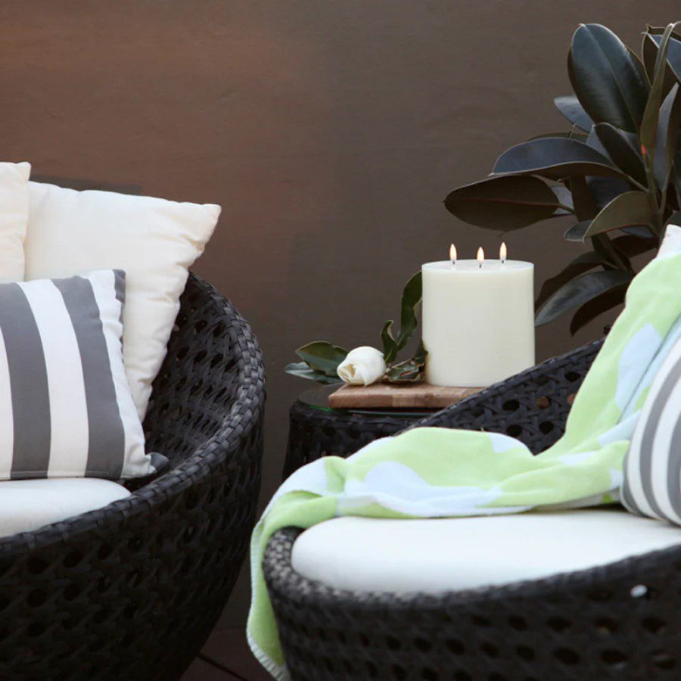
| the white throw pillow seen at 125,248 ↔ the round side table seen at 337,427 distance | 0.4 m |
